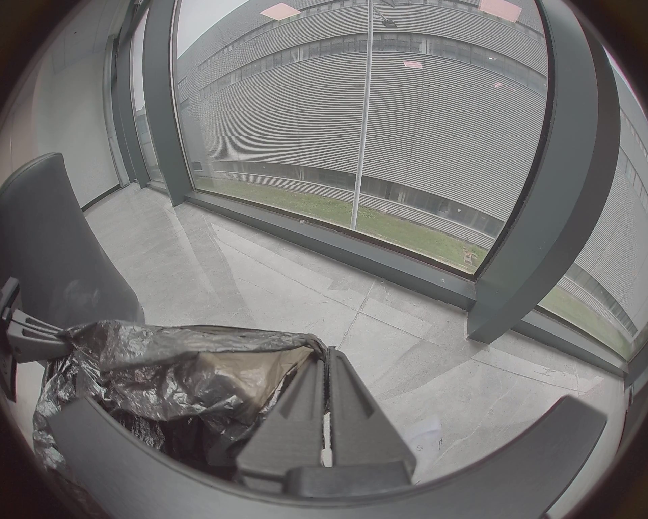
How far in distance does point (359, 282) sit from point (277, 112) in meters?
0.538

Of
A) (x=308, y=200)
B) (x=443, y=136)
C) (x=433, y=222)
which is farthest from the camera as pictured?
(x=308, y=200)

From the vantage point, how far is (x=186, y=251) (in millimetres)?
515

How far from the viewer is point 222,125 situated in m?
0.528

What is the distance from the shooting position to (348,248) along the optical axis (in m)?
0.457

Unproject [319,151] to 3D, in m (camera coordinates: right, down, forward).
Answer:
(-0.010, -0.297, 0.430)

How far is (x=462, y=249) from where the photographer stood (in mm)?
367

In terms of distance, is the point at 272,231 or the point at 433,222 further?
the point at 272,231

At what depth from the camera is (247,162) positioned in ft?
1.888

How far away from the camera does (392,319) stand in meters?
0.353

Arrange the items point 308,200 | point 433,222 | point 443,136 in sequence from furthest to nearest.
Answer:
point 308,200 > point 433,222 > point 443,136

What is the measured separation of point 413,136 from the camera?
0.982ft

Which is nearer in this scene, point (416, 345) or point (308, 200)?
point (416, 345)

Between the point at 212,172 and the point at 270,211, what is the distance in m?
0.431

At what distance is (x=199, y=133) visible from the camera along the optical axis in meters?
0.608

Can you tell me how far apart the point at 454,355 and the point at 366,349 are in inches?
7.55

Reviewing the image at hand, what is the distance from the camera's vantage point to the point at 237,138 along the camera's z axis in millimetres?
531

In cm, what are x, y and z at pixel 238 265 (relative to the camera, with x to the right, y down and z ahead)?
(-24.1, 1.3, 46.9)

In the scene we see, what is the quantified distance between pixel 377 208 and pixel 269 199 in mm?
398

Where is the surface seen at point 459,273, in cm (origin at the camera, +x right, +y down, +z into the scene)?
(36.1, 3.4, 38.9)

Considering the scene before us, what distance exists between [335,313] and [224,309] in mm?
254

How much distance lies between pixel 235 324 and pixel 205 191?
0.833m

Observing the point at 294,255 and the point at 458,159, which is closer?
the point at 458,159
